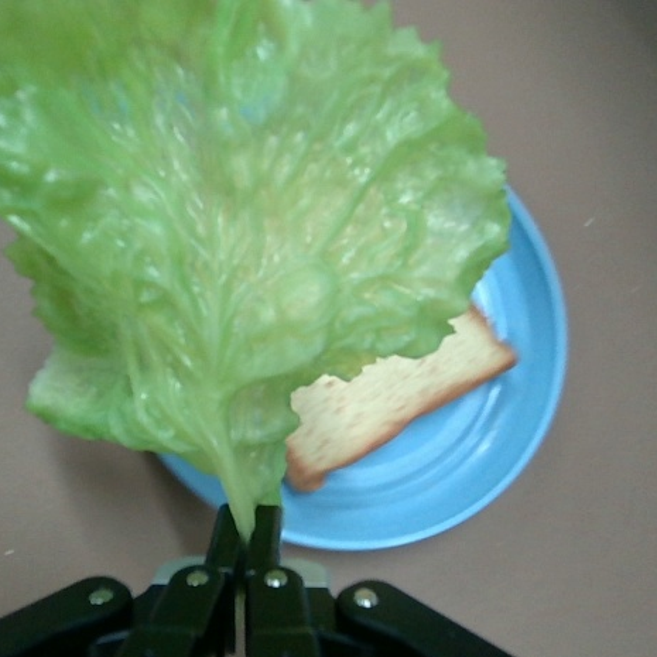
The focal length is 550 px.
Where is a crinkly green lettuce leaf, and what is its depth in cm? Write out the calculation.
Location: (249, 194)
Edge pixels: (16, 267), (486, 267)
Apparent size = 486 - 16 = 470 px
Physical size: about 11.3 cm
Distance = focal length * physical size / apparent size = 550 * 11.3 / 470 = 13.2 cm
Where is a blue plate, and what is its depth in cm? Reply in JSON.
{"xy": [459, 452], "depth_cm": 23.7}
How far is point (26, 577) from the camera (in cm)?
21.1
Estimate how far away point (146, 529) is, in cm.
22.3
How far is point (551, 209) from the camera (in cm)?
29.7
